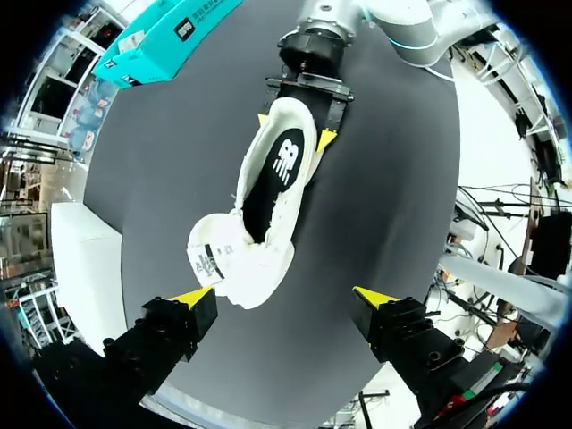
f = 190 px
how far the surface at [357, 369] from the surface at [225, 273]
35.8 cm

closest to cam between the surface at [175, 215] and the surface at [225, 273]?
the surface at [225, 273]

Looking at this photo, what's the depth of the surface at [357, 369]?
29.7 cm

how far is it the surface at [175, 215] to the surface at [387, 189]
38.0 cm

